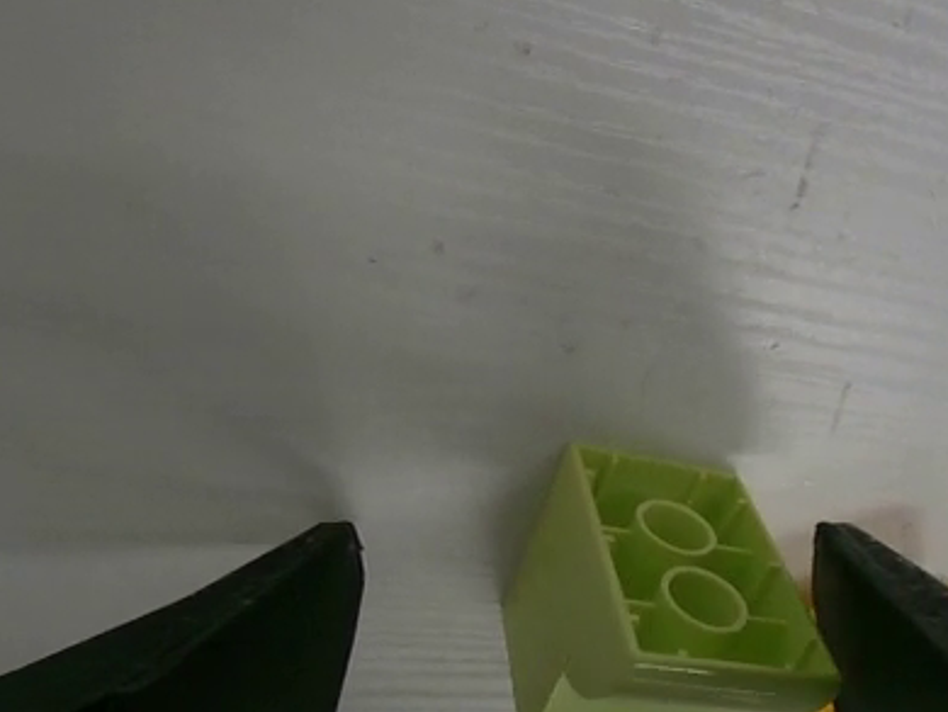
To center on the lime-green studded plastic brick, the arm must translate right.
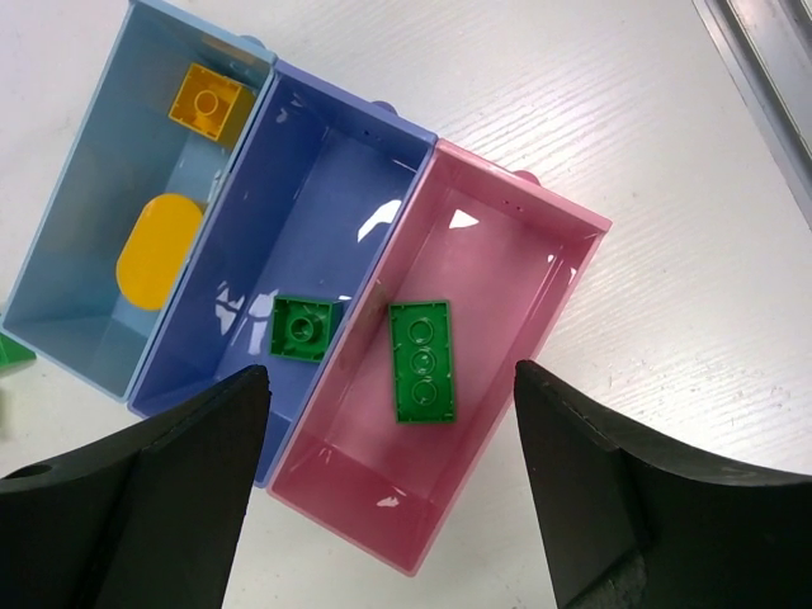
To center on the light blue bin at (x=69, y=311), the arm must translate left.
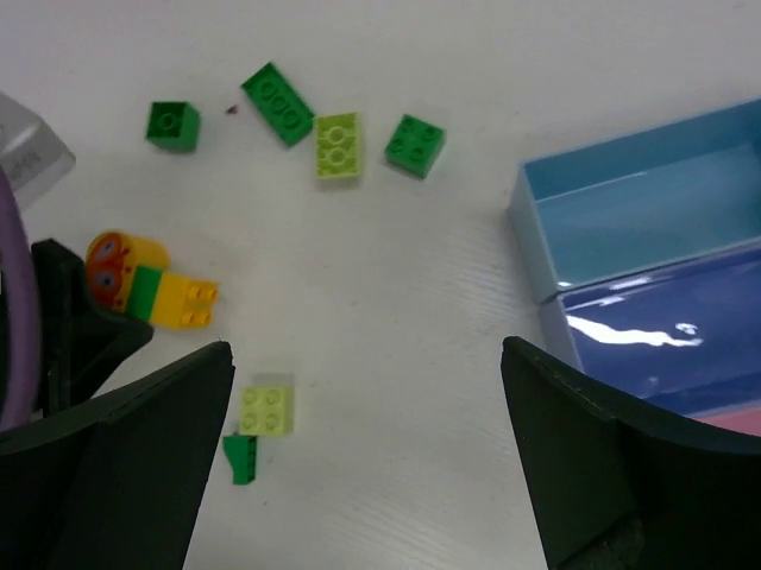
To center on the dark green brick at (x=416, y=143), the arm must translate right.
